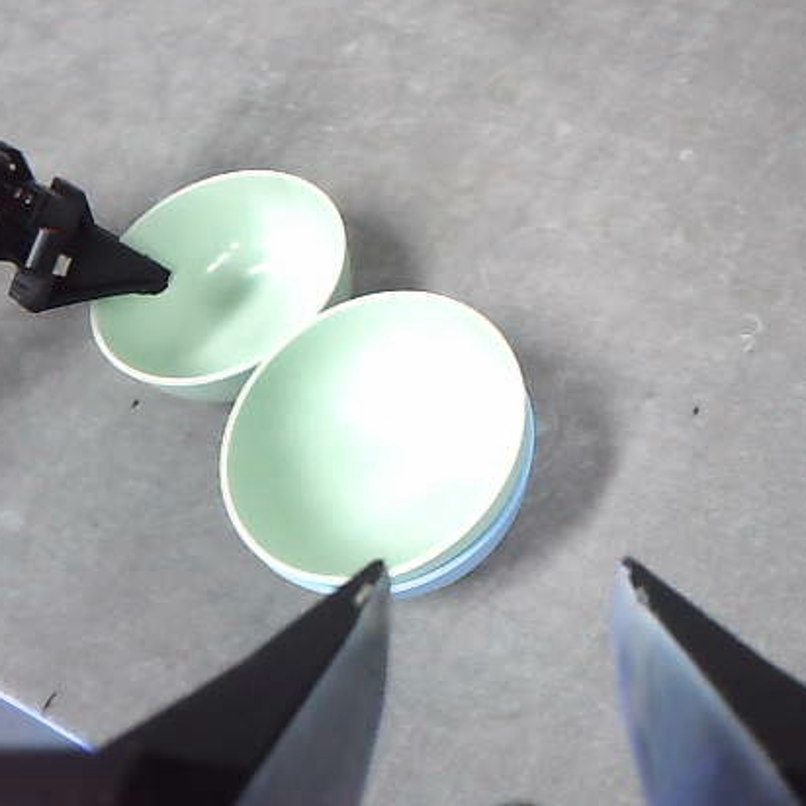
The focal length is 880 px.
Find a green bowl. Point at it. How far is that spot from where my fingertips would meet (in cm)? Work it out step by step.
Where the fingertips would meet: pixel (503, 581), depth: about 13.4 cm
Green bowl: pixel (251, 239), depth: about 50.4 cm
Forward = object depth - fingertip depth = 50.4 - 13.4 = 37.0 cm
Right of the fingertips: about -14.4 cm
Down from the fingertips: about -12.4 cm
Straight-line distance = sqrt(forward^2 + right^2 + down^2) = sqrt(37.0^2 + (-14.4)^2 + (-12.4)^2) = 41.6 cm
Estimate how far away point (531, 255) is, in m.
0.490
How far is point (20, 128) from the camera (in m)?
0.628
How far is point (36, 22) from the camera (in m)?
0.693
